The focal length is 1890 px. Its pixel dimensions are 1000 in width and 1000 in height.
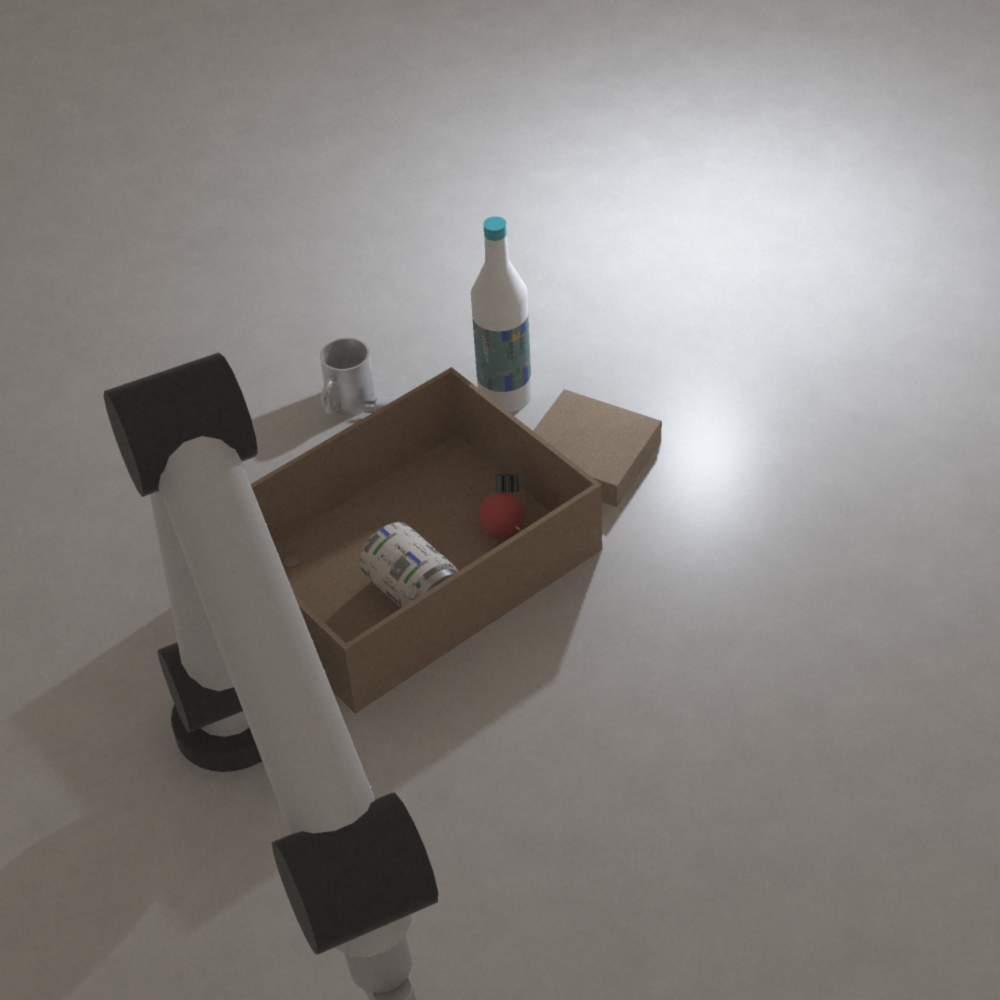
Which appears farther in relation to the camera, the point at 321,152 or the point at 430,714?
the point at 321,152

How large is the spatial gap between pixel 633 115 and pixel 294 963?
1.629m

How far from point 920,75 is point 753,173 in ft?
1.302

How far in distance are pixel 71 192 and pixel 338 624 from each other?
3.463 ft

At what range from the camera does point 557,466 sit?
2.416 meters

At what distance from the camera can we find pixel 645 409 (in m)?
2.628

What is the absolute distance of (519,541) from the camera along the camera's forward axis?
2.310 meters

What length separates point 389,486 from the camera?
2542 mm

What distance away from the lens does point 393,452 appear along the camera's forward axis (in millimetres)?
2536

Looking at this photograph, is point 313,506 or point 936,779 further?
point 313,506

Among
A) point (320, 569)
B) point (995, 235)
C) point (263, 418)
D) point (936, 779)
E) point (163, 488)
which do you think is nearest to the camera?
point (163, 488)

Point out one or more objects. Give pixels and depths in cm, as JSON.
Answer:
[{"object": "bottle", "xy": [501, 324], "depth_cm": 252.1}, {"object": "mug", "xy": [346, 376], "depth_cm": 259.5}]

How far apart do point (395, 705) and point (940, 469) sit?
2.641 feet

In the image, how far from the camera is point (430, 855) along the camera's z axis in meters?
2.133

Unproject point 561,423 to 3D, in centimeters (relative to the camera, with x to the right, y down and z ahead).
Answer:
(8.3, -10.3, 255.8)

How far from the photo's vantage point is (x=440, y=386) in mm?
2525

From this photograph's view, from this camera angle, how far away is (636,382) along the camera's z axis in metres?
2.668

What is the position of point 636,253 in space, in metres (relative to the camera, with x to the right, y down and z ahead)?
(0.207, -0.374, 2.871)
